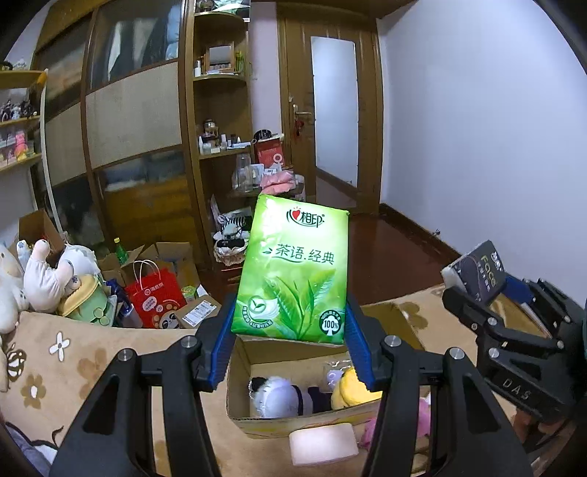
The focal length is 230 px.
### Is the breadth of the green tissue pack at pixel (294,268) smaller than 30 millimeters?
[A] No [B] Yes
A

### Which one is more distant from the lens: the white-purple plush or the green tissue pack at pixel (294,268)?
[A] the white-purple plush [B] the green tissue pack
A

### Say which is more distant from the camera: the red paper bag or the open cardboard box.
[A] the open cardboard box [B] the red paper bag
B

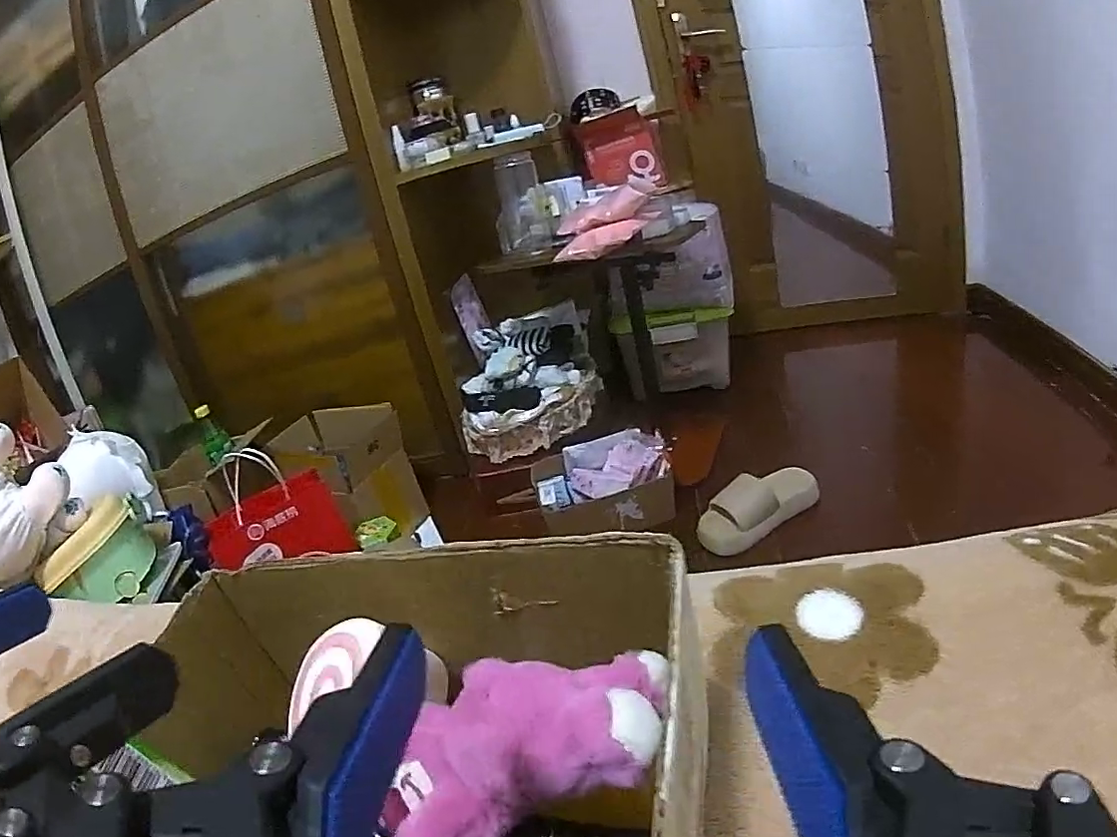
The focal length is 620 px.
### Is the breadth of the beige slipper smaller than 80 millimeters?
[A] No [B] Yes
A

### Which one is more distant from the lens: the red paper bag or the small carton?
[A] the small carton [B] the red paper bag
A

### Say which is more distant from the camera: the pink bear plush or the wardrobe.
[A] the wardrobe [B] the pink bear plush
A

